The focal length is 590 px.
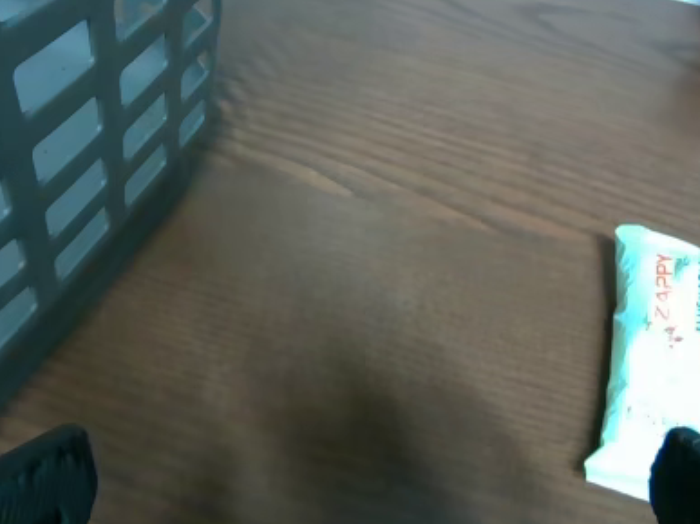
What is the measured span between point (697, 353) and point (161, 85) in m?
0.224

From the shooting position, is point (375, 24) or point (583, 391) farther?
point (375, 24)

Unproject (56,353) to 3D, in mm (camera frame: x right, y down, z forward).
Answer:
(-110, 34, 225)

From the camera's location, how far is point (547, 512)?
0.211m

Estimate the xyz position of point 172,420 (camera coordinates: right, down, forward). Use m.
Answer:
(-0.064, 0.057, 0.215)

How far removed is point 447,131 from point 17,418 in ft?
0.842

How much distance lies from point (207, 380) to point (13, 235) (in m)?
0.096

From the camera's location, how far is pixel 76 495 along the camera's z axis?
0.098 meters

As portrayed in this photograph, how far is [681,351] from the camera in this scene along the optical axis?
0.229 meters

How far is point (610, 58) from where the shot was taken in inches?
16.80

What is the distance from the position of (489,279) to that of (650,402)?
8.7 cm

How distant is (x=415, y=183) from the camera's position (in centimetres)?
31.1

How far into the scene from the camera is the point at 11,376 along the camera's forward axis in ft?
0.653

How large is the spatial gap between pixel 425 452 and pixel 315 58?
25.6 centimetres

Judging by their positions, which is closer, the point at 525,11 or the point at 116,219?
the point at 116,219

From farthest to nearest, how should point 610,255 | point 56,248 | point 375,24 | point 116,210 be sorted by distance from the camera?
point 375,24
point 610,255
point 116,210
point 56,248

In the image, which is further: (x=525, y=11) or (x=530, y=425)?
(x=525, y=11)

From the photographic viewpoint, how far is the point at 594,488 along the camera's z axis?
0.715 ft

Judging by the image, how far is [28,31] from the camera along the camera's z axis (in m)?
0.125

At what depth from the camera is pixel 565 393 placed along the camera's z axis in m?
0.242

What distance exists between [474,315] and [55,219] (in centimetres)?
17.1

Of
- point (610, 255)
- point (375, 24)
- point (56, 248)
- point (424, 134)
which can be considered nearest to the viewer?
point (56, 248)

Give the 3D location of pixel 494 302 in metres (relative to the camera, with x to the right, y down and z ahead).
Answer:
(0.066, 0.018, 0.268)
